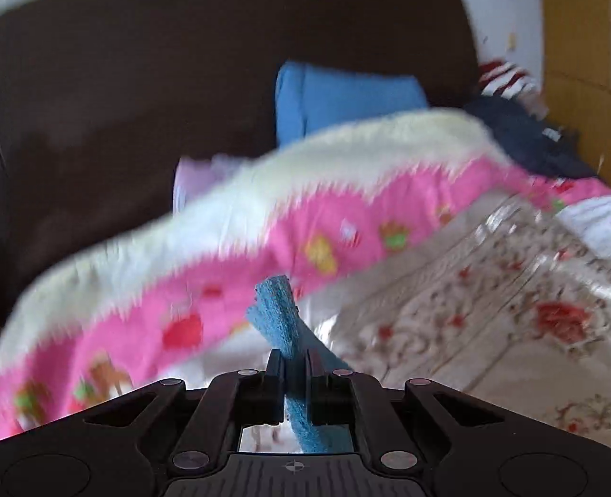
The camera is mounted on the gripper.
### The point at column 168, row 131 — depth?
about 26.1 inches

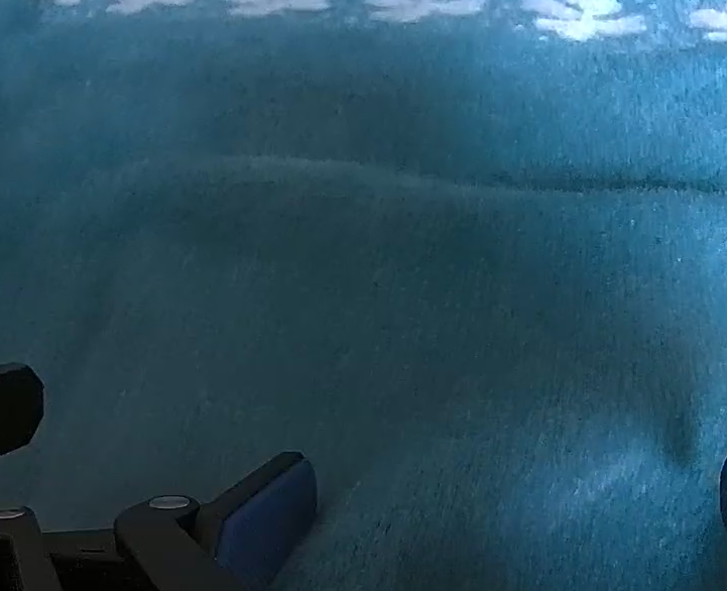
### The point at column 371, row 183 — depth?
about 9.5 inches

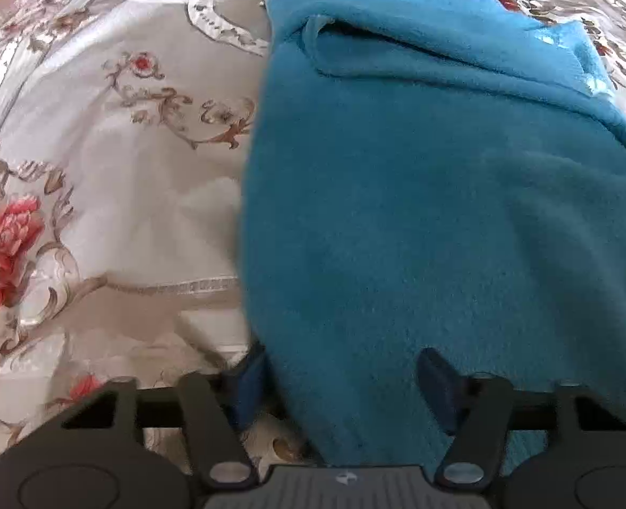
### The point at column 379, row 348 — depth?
about 6.9 inches

